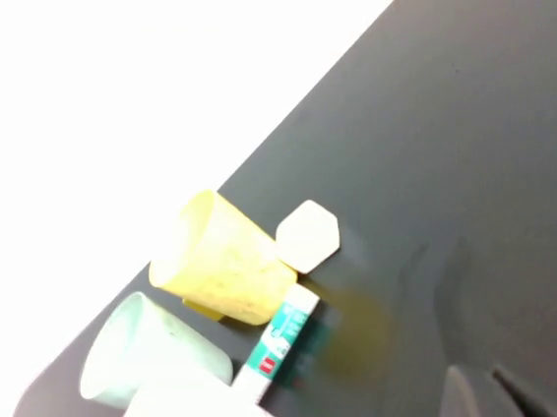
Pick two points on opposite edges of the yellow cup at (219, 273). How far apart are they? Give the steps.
Real span ~ 6.5 cm
Edge pixels: (199, 304), (253, 223)
Span in pixels = sqrt((253 - 199)**2 + (304 - 223)**2) = 97 px
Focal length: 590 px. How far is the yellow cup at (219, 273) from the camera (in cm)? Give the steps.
Distance from the camera = focal length * real span / span in pixels = 590 * 6.5 / 97 = 39.5 cm
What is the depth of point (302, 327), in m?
0.375
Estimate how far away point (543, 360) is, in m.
0.237
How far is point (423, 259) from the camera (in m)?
0.319
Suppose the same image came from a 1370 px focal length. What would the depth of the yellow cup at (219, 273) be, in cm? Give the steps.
Distance from the camera = focal length * real span / span in pixels = 1370 * 6.5 / 97 = 91.8 cm
